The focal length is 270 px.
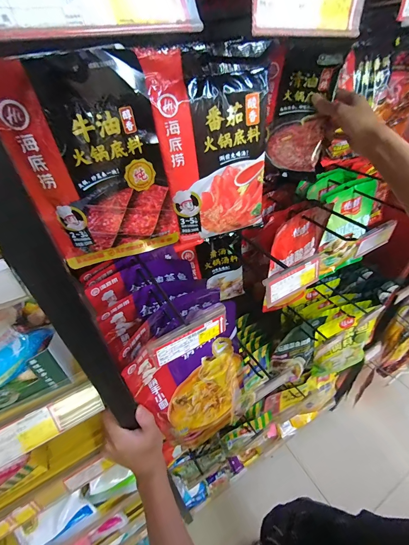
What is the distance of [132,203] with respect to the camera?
34.1 cm

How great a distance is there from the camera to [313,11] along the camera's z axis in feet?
0.59

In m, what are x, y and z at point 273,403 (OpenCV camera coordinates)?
(0.246, 0.462, 0.953)

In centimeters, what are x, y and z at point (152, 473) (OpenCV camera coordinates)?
(-8.0, 30.7, 41.3)

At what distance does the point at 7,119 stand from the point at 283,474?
164.6 centimetres

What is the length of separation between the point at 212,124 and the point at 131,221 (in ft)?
0.51

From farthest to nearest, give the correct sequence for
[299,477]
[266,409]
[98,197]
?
[299,477] → [266,409] → [98,197]

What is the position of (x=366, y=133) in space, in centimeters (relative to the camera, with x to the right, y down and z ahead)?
(25.9, -22.2, 43.0)

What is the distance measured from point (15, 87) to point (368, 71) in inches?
24.38

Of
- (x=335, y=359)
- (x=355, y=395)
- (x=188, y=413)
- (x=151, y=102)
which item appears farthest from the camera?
(x=355, y=395)

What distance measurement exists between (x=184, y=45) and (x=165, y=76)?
36 mm

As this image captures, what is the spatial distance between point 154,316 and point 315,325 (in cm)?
55.6

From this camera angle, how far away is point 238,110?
323 mm

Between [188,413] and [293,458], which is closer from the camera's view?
[188,413]

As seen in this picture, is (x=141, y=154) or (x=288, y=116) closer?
(x=141, y=154)

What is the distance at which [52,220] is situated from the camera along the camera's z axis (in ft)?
1.09

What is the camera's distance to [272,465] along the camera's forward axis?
1344 mm

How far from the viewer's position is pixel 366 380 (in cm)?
133.7

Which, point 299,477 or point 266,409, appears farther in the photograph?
point 299,477

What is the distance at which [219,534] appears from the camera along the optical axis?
1328 millimetres

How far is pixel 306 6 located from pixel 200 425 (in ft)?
1.74

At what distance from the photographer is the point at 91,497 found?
569mm

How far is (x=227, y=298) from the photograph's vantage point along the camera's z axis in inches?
26.46
